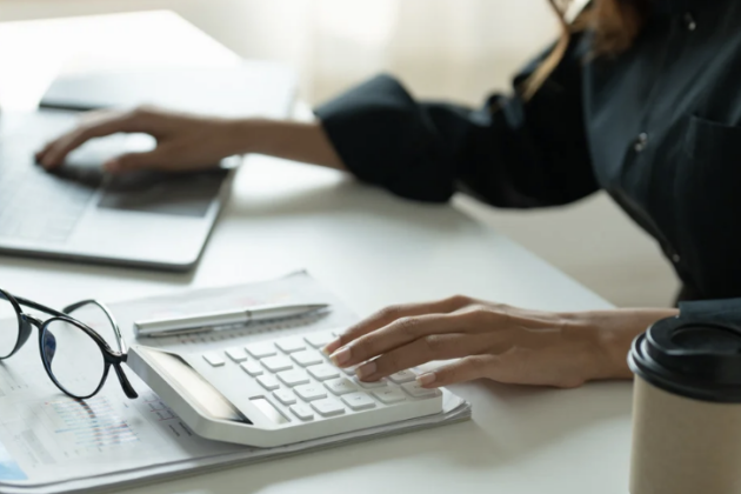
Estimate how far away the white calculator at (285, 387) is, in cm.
74.0
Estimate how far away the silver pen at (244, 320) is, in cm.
85.7
